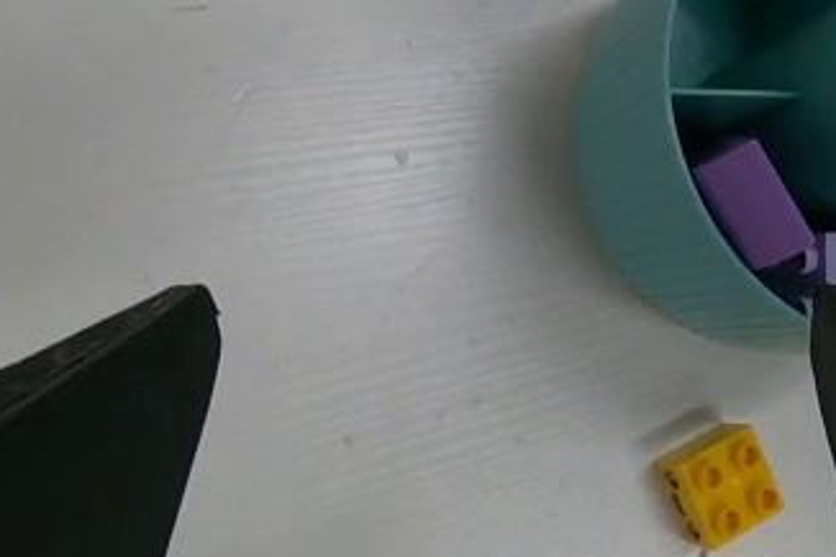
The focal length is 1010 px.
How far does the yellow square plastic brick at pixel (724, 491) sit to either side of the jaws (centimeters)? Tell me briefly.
6.6cm right, more or less.

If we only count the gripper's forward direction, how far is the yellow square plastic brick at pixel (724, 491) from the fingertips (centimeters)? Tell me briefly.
5.5cm in the pointing direction.

